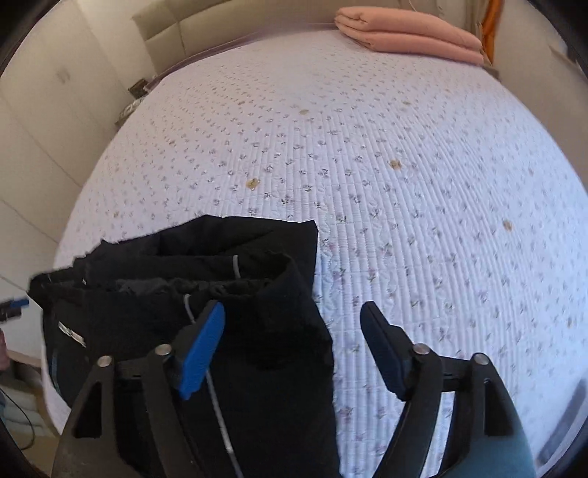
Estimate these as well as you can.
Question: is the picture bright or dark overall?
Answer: fairly bright, with dark corners

Question: please estimate depth for the bed near 404,165
Tell me briefly.
Answer: Roughly 29.3 cm from the viewpoint.

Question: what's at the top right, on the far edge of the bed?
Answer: it looks like a folded pink blanket or towel.

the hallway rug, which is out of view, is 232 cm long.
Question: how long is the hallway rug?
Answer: 232 cm

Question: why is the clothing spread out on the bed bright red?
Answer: it isn't red, the clothing on the bed is black.

Question: Camera-to-point at 455,216 range? Tell me briefly.
Answer: Close to 24.2 cm.

